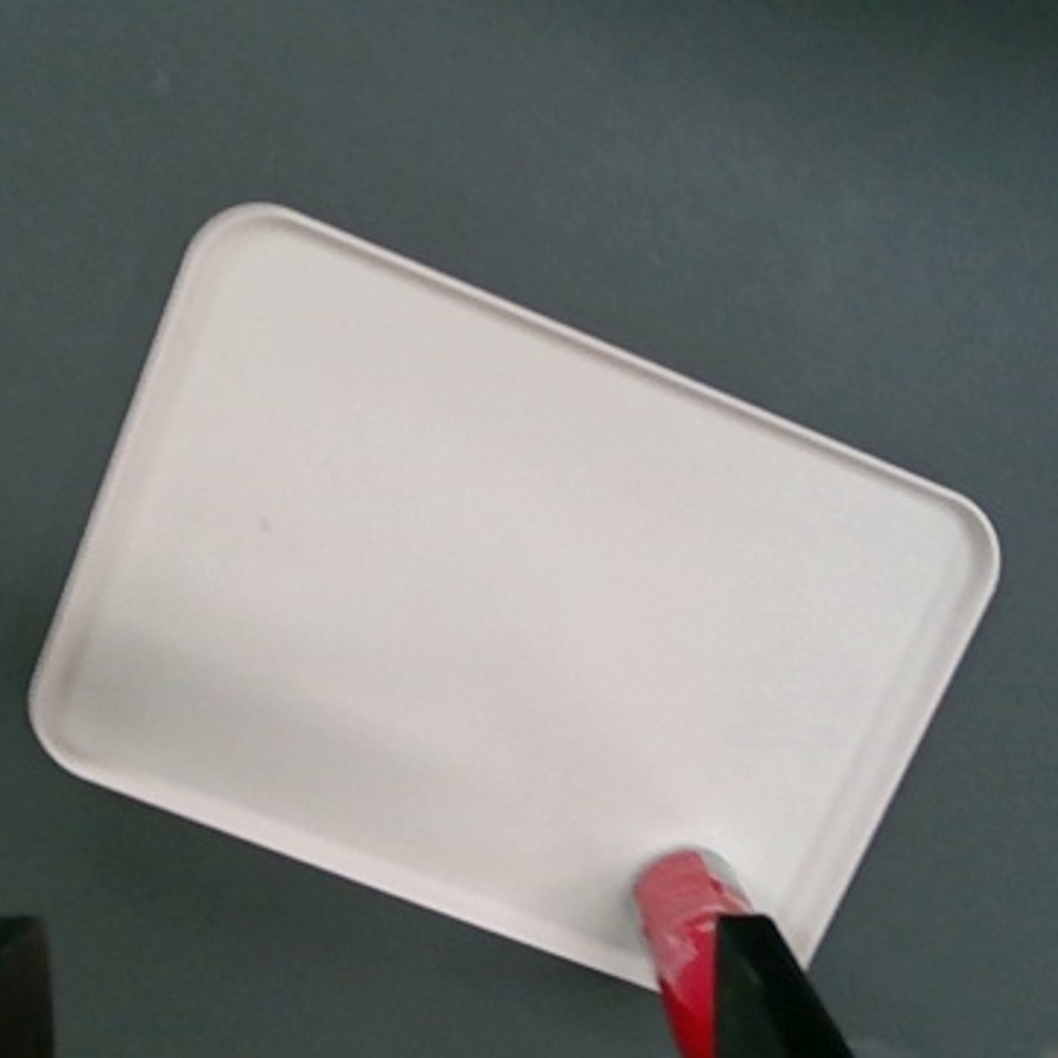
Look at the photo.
What distance is there between the bottle at pixel (685, 922) and the tray at pixel (486, 606)?
Answer: 0.154 metres
how long is the thing, the tray
Answer: 0.380 metres
how wide is the tray, more than 0.1 metres? Yes or no?
Answer: yes
Let me know the depth of the tray.
Answer: 0.496 metres
